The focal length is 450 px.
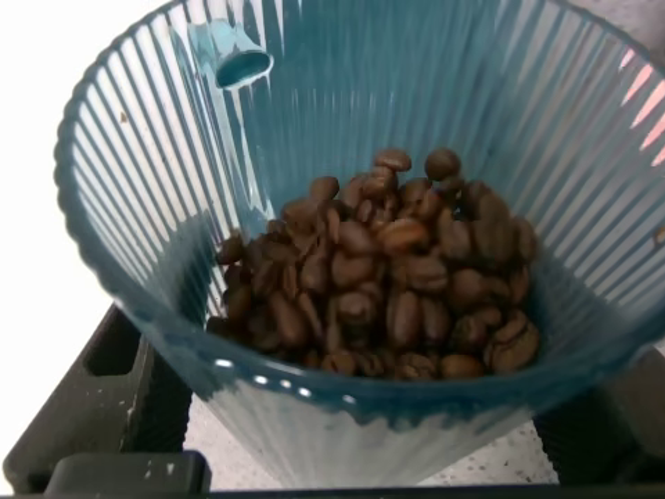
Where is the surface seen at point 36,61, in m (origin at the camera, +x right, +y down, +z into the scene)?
(-0.192, -0.122, 0.277)

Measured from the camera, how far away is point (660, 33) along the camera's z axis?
197mm

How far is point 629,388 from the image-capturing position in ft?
0.251

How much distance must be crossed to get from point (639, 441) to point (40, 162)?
1.159 feet

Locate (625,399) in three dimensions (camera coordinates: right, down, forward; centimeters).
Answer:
(4.8, 2.4, 7.5)

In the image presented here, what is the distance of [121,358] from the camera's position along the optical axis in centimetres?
8.0

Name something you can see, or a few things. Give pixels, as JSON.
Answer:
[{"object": "cup", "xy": [401, 208]}]

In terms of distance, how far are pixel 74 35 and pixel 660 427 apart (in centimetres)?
34.1

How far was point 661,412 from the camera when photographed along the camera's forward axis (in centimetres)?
7.3

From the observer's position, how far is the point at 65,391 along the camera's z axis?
0.233 feet

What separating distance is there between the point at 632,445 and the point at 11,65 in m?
0.359

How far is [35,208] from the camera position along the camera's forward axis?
0.307 m

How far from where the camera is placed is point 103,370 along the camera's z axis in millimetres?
77

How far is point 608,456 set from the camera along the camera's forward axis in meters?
0.075
